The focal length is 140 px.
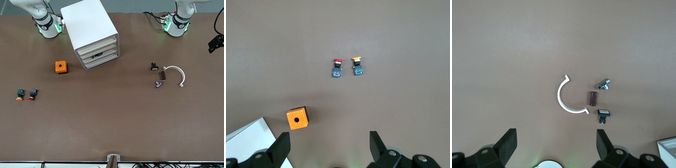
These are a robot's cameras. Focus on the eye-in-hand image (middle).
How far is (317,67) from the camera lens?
2.011 feet

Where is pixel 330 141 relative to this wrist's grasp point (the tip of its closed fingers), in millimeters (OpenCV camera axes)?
(-30, 216, 492)

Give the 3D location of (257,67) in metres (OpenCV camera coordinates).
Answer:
(-0.369, -0.075, 0.608)

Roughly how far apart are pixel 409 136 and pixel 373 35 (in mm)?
511

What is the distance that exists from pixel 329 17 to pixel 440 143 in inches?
31.49

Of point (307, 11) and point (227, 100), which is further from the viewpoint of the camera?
point (227, 100)

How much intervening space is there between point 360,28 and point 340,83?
0.260m

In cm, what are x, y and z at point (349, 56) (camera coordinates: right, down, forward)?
(4.7, -12.4, 60.9)

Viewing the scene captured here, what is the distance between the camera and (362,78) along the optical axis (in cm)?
62.2

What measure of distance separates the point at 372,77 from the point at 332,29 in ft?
0.917

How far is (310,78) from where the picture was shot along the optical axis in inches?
24.32

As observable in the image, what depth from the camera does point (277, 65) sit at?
608 millimetres

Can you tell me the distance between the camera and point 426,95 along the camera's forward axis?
2.087 ft

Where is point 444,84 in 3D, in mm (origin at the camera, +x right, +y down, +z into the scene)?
(499, -2, 631)

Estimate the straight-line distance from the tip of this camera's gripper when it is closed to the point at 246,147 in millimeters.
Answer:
459

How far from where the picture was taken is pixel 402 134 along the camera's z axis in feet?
2.159

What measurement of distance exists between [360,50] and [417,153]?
0.585m

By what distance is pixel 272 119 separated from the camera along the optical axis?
25.10 inches

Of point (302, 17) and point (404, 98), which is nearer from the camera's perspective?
point (302, 17)

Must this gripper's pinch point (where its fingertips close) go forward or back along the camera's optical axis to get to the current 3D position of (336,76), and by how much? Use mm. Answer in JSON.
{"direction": "forward", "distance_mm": 430}

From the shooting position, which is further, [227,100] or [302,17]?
[227,100]

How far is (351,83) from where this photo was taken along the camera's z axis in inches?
24.56

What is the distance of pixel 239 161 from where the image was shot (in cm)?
41.6

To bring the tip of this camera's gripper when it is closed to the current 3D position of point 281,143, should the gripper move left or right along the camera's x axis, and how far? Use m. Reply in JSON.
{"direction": "left", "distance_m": 0.043}

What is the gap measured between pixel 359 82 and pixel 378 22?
0.900 feet
